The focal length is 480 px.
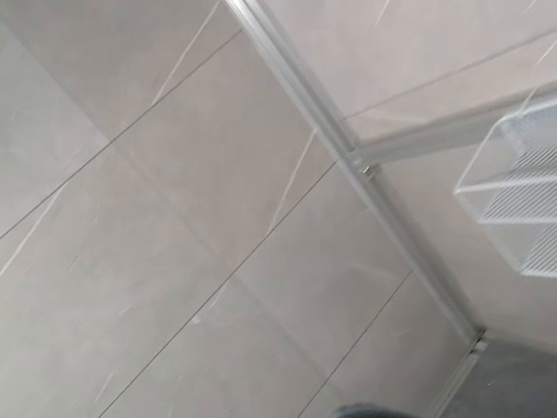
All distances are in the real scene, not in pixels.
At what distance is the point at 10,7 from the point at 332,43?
421 mm

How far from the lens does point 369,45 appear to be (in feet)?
2.074

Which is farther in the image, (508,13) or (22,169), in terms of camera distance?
(22,169)

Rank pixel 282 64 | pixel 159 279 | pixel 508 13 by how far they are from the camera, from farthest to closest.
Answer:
1. pixel 282 64
2. pixel 159 279
3. pixel 508 13

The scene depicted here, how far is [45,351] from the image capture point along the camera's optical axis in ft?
2.166

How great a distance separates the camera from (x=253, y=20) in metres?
0.776

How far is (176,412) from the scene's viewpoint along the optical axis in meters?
0.714

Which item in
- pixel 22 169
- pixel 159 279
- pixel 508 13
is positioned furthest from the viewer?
pixel 159 279

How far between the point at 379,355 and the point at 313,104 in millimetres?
441

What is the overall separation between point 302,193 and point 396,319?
0.291m

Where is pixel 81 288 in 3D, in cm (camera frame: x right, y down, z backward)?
(-26.7, 10.6, -68.3)

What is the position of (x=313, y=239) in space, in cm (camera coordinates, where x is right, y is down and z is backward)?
(6.5, 5.3, -82.0)

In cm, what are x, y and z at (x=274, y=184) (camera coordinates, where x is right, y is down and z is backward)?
(-0.2, -3.4, -80.1)

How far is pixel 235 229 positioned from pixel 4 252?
30.8 centimetres

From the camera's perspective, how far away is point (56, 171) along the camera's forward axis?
68.3cm

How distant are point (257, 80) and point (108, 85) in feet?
0.732

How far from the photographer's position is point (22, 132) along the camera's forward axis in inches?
26.43

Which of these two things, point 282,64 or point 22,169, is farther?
point 282,64

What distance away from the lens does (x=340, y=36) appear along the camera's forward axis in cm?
66.9

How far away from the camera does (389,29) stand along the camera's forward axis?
586 mm

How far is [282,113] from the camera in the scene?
813mm

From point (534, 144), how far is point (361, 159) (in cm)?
36.4
